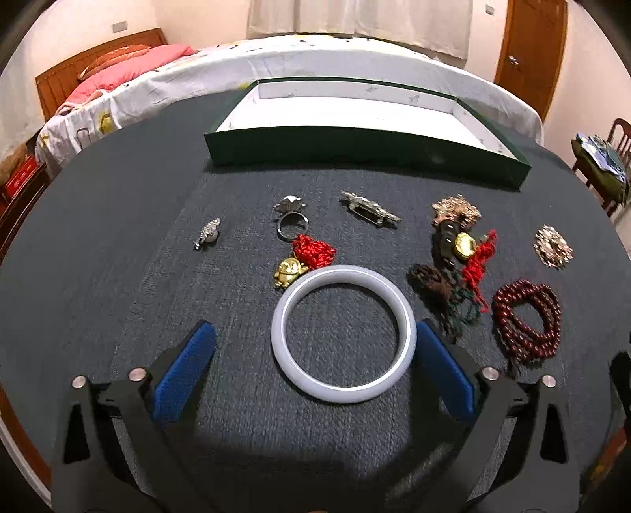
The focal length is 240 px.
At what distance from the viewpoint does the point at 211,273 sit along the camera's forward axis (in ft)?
0.435

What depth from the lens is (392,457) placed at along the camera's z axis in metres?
0.075

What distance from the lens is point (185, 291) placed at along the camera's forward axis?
0.410ft

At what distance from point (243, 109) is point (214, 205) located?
0.172 metres

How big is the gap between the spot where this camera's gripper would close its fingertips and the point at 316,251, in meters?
0.037

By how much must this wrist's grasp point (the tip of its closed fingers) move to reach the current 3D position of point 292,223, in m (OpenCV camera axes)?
(-0.015, -0.056, 0.026)

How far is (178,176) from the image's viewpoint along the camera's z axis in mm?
195

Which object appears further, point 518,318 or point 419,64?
point 419,64

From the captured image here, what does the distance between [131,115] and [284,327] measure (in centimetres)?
81.1

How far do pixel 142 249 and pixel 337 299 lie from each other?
0.139 m

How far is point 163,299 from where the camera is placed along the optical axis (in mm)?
121

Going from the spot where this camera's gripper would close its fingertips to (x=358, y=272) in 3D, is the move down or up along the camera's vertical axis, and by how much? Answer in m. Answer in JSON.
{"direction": "up", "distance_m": 0.026}

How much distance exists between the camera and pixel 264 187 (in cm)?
17.9

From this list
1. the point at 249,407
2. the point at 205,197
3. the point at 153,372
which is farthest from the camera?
the point at 205,197

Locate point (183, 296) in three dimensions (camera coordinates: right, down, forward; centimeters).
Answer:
(-7.5, 2.4, 12.3)

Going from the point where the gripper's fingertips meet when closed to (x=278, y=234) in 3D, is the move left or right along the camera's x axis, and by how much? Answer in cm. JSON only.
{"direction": "left", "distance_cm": 2.3}

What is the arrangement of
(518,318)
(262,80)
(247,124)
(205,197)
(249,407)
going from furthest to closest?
(262,80), (247,124), (205,197), (518,318), (249,407)

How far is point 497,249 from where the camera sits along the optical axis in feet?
0.476

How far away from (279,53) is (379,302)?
59.4cm

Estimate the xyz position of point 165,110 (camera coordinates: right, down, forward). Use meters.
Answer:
(-0.337, -0.326, 0.399)

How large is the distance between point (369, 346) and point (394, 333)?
0.015 meters

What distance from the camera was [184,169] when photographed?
201mm

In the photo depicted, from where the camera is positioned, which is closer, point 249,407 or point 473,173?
point 249,407

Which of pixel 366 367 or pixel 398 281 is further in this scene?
pixel 398 281

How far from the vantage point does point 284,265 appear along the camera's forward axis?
0.131 meters

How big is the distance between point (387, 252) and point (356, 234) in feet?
0.075

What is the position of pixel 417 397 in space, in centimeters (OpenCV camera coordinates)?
(4.7, 6.6, 9.2)
